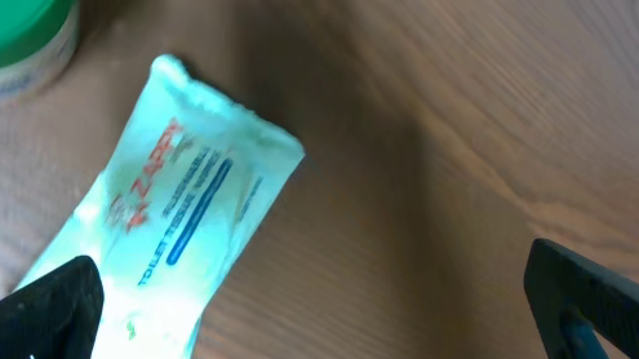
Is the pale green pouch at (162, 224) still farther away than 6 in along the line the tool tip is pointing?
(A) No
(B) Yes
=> A
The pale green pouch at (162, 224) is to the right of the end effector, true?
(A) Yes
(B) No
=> B
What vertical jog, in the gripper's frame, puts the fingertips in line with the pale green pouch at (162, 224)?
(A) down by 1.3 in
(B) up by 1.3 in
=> A
